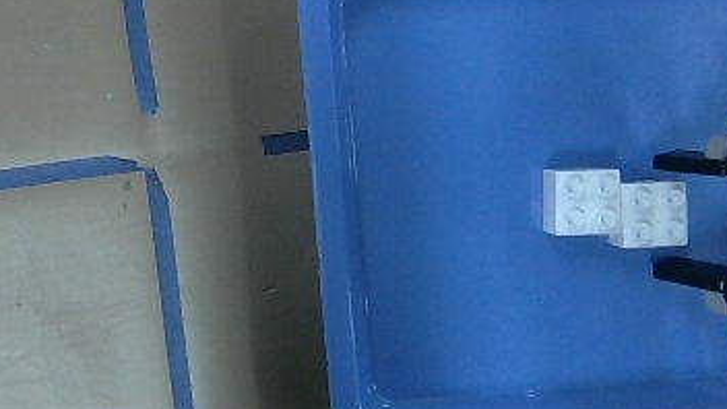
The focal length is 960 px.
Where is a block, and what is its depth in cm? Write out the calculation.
Location: (581, 197)
Opposite edges: (544, 202), (618, 202)
Span in pixels = 618 − 544 = 74 px
Actual span ≈ 3.5 cm
Distance = focal length × actual span / span in pixels = 960 × 3.5 / 74 = 45.4 cm
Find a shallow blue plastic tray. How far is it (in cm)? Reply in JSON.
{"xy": [492, 46], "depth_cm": 48.6}
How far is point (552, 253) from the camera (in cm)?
49.2
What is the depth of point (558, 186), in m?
0.47
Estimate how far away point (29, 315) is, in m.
0.49
